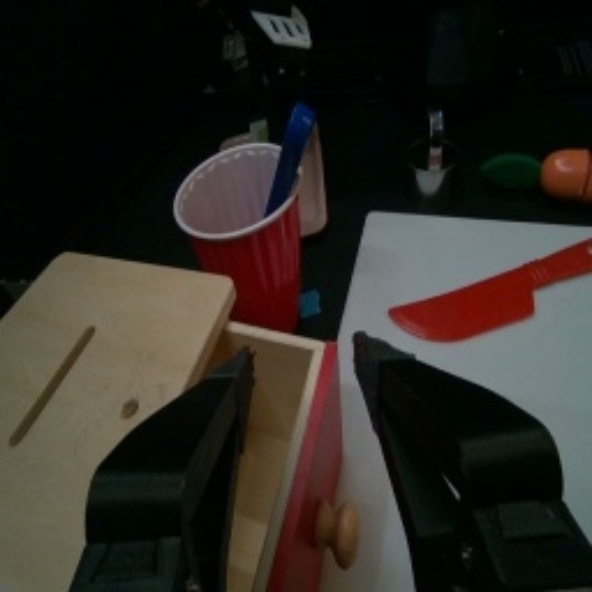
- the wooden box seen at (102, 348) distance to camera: 7.5 inches
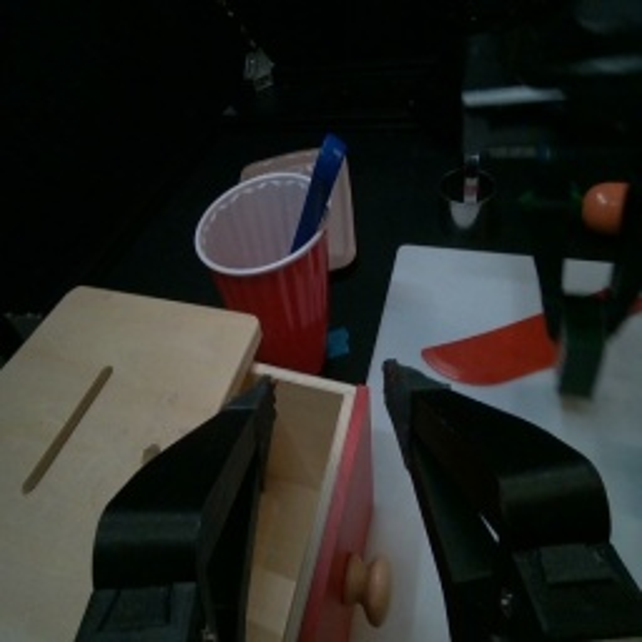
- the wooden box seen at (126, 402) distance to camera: 7.5 inches
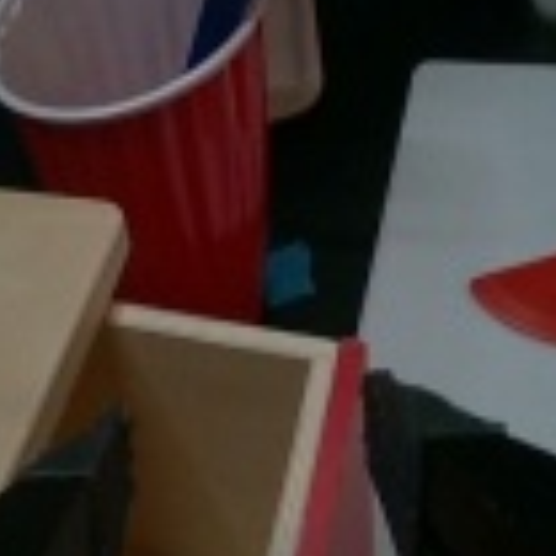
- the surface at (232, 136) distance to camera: 9.9 inches
